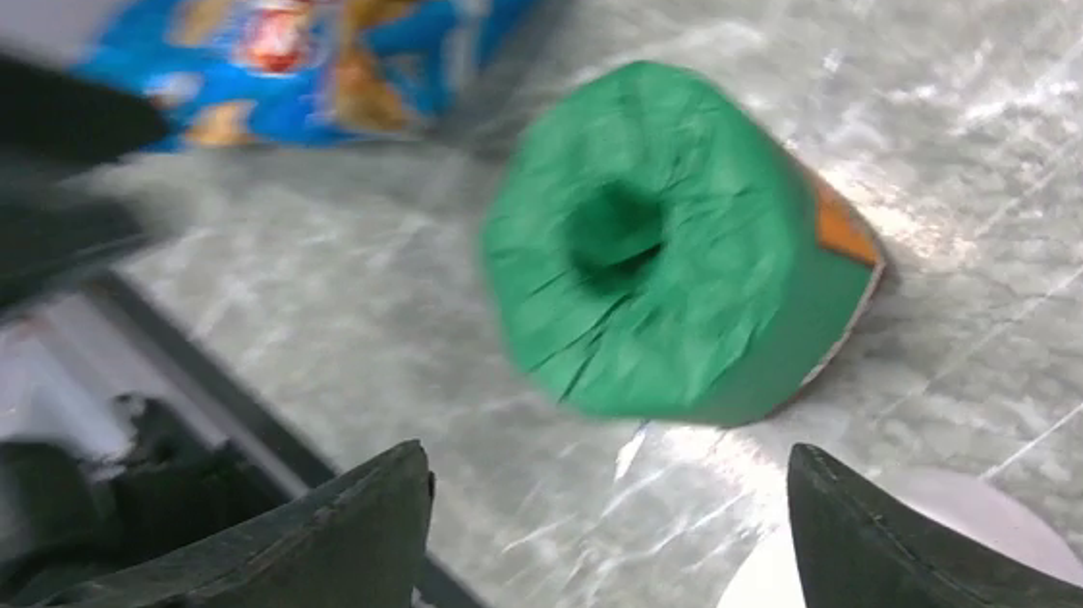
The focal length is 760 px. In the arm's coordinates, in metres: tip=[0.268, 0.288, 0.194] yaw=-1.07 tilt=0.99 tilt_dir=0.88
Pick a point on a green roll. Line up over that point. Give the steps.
Green roll: pixel (680, 275)
Spot straight below the gripper: (845, 421)
Offset right in the picture ≈ -0.020 m
Offset up in the picture ≈ 0.047 m
Picture right, in the arm's axes = (cos(yaw), sin(yaw)) = (cos(-1.07), sin(-1.07)) = (0.480, -0.877)
Picture up, in the arm's axes = (-sin(yaw), cos(yaw)) = (0.877, 0.480)
Move = offset right * picture right + offset up * picture up = -0.020 * (0.480, -0.877) + 0.047 * (0.877, 0.480) = (0.032, 0.040) m
Goal = tip + move = (0.268, 0.288) + (0.032, 0.040) = (0.300, 0.328) m
Distance to move = sqrt(0.032^2 + 0.040^2) = 0.051 m
Lined up already (within 0.02 m)? 0.051 >= 0.02, so no
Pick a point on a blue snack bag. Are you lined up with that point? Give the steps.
Blue snack bag: pixel (319, 33)
Spot straight below the gripper: (845, 421)
Offset right in the picture ≈ -0.191 m
Offset up in the picture ≈ 0.161 m
Picture right, in the arm's axes = (cos(yaw), sin(yaw)) = (cos(-1.07), sin(-1.07)) = (0.480, -0.877)
Picture up, in the arm's axes = (-sin(yaw), cos(yaw)) = (0.877, 0.480)
Move = offset right * picture right + offset up * picture up = -0.191 * (0.480, -0.877) + 0.161 * (0.877, 0.480) = (0.050, 0.245) m
Goal = tip + move = (0.268, 0.288) + (0.050, 0.245) = (0.318, 0.533) m
Distance to move = sqrt(0.050^2 + 0.245^2) = 0.250 m
Lined up (within 0.02 m)? 0.250 >= 0.02, so no
